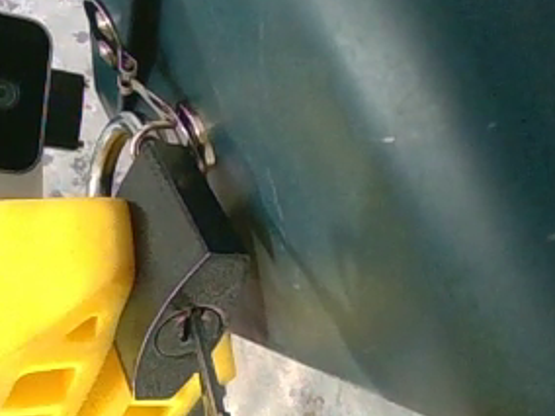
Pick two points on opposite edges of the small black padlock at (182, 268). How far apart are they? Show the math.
True size: about 3.8 cm
Edge pixels: (182, 147), (182, 383)
Apparent size = 383 - 147 = 236 px
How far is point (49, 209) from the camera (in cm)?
12.4
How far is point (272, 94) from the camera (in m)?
0.079
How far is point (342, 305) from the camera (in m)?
0.088
